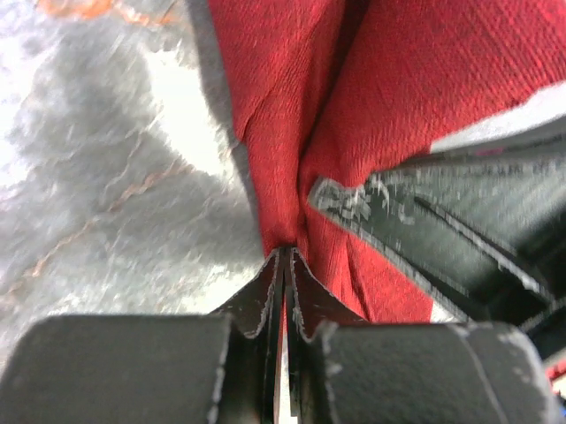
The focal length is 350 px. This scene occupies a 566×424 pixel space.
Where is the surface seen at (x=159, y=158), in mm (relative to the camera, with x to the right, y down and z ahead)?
(-41, -18, 111)

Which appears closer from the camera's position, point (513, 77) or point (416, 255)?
point (513, 77)

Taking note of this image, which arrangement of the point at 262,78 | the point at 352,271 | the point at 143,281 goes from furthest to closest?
1. the point at 352,271
2. the point at 143,281
3. the point at 262,78

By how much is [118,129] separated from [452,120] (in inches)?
3.66

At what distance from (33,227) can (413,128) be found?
11.1 cm

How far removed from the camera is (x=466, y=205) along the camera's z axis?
109 mm

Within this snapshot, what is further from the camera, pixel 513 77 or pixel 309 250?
pixel 309 250

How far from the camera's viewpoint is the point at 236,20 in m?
0.10

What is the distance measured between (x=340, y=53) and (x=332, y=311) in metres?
0.08

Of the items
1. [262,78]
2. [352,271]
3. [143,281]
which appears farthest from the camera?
[352,271]

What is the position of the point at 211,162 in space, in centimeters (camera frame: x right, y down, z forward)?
(-2.7, -1.8, 12.1)

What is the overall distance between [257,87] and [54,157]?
61mm

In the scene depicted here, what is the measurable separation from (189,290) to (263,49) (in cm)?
9.3

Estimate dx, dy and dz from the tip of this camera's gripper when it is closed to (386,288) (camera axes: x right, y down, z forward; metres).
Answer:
(0.049, 0.018, 0.018)

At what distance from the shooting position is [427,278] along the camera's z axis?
11.9 centimetres

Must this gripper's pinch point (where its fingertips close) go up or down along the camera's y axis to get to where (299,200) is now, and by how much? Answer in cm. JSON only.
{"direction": "up", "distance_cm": 2.4}

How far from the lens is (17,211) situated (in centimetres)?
9.6

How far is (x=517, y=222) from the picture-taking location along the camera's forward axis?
0.11 m

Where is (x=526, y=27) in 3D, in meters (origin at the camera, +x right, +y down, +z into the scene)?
(0.052, -0.040, 0.075)

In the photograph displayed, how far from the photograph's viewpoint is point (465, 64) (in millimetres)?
80

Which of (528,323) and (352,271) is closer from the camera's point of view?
(528,323)

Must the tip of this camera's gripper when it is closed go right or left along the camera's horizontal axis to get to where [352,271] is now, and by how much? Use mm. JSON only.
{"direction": "right", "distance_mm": 30}

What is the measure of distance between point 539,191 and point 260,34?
0.306ft

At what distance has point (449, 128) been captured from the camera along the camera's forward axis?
90 mm

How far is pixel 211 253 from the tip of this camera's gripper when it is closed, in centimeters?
3.1

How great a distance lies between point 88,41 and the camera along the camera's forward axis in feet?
0.29

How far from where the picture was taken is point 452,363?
3.2cm
